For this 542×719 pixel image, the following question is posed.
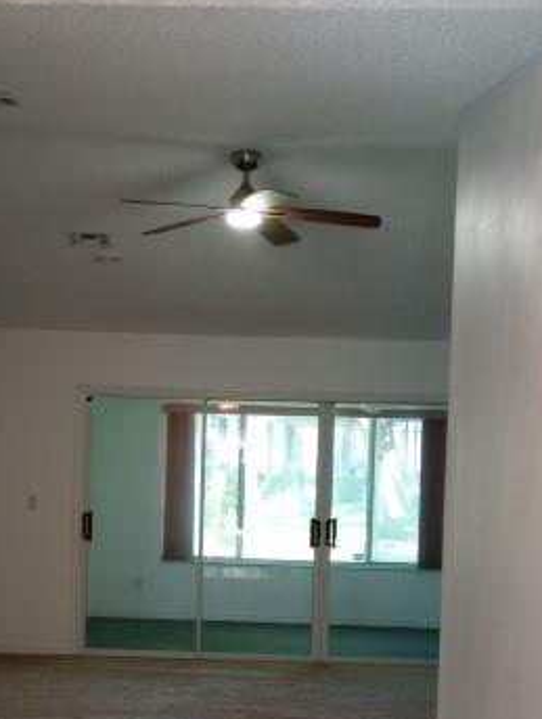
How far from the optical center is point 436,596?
906 cm

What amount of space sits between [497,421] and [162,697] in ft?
14.0

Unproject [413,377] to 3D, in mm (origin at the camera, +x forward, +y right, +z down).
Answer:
(8351, 1014, 139)

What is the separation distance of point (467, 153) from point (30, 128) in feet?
4.55

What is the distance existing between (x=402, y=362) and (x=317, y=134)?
477cm

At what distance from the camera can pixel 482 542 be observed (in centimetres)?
326

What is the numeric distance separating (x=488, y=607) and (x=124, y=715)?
3623 millimetres

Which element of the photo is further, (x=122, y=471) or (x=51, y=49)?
(x=122, y=471)

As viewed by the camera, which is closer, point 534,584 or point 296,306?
point 534,584

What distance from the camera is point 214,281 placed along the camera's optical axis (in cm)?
722

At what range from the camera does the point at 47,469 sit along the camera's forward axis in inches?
324

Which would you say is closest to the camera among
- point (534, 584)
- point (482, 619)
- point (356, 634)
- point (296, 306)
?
point (534, 584)

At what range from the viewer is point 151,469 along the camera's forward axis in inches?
331

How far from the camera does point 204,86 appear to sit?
3.18 m

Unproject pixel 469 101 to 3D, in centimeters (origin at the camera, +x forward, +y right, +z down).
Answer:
(330, 54, -70)

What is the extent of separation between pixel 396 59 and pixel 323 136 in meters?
0.83

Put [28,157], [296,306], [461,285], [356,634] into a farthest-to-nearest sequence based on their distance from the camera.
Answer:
[356,634] > [296,306] > [28,157] > [461,285]

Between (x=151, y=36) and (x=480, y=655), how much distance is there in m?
1.84

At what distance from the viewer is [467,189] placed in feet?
12.4

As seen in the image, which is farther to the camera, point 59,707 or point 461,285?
point 59,707

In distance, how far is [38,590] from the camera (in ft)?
26.7

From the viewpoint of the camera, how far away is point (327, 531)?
830cm

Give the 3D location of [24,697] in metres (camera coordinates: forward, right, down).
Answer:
(6.57, -1.47, 2.01)
